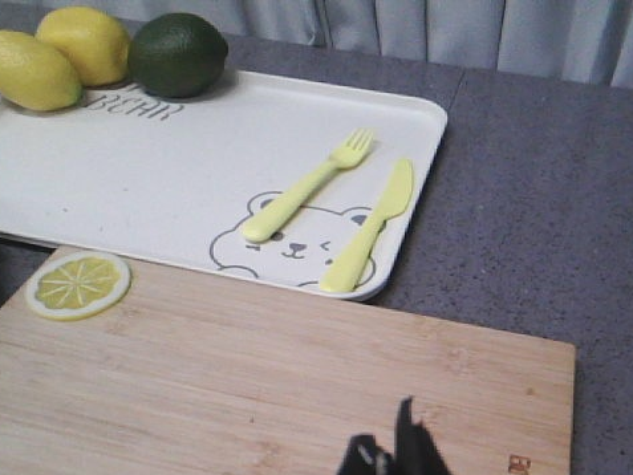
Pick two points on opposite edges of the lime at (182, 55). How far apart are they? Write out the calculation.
Physical span ≈ 8.0 cm
Edges: (129, 55), (226, 55)
Span in the image = 226 − 129 = 97 px
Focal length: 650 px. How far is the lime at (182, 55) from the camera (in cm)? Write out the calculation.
Distance = focal length × physical span / span in the image = 650 × 8.0 / 97 = 53.6 cm
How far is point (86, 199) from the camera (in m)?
0.480
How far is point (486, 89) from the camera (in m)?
0.628
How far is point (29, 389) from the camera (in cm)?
34.3
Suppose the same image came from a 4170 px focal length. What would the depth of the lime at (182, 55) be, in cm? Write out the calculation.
Distance = focal length × physical span / span in the image = 4170 × 8.0 / 97 = 343.9 cm
